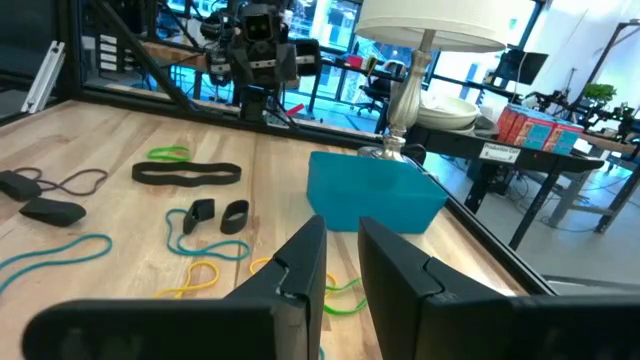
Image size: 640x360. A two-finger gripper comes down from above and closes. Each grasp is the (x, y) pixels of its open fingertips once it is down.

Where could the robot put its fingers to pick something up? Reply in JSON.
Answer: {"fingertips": [[214, 219], [254, 218]]}

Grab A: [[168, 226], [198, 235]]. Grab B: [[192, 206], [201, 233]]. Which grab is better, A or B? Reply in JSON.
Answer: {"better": "B", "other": "slips"}

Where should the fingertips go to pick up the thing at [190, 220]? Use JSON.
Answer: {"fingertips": [[181, 214], [212, 219]]}

